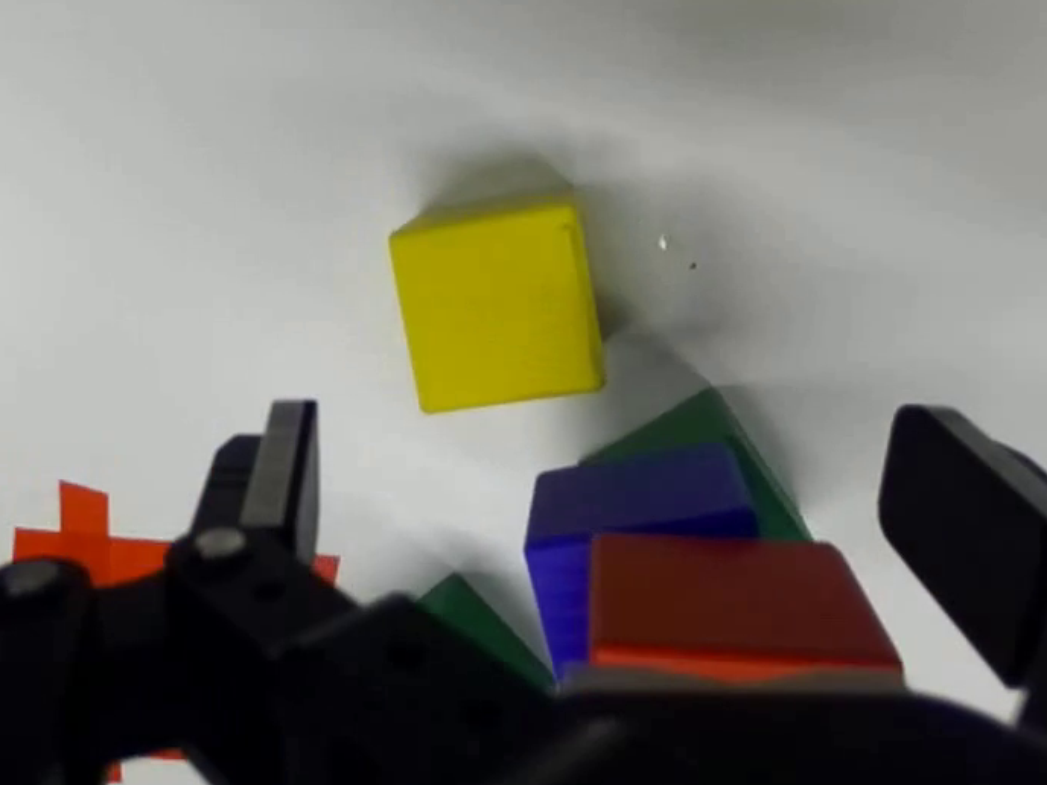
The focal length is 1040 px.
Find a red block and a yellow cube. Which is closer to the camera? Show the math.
Red block: at (728, 610), depth ≈ 18.5 cm
Yellow cube: at (490, 260), depth ≈ 26.8 cm
Compare the depths: 18.5 < 26.8
Closer to the camera: red block
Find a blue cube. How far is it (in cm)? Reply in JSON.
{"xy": [673, 493], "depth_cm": 23.6}
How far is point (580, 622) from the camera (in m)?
0.226
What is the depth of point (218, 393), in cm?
34.3
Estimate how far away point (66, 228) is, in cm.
34.3
